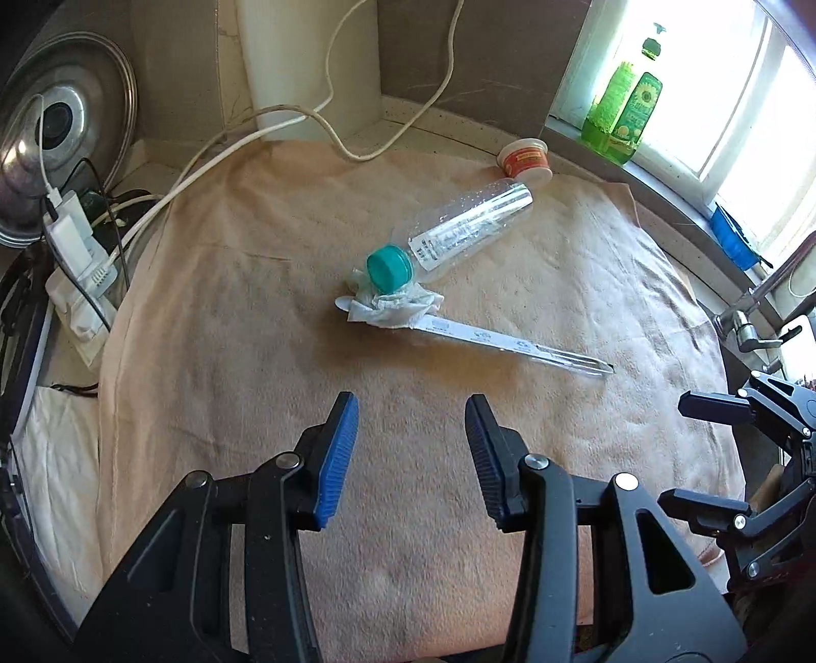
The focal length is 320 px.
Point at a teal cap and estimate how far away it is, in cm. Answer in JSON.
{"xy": [388, 266], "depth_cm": 21.5}
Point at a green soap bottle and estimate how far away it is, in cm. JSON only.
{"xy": [625, 106], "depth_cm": 30.4}
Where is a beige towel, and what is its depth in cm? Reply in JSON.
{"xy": [255, 331], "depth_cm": 20.6}
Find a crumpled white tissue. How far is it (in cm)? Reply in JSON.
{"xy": [392, 308], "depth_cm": 19.4}
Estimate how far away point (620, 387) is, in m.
0.216
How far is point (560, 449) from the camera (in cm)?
18.6
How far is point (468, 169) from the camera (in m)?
0.363
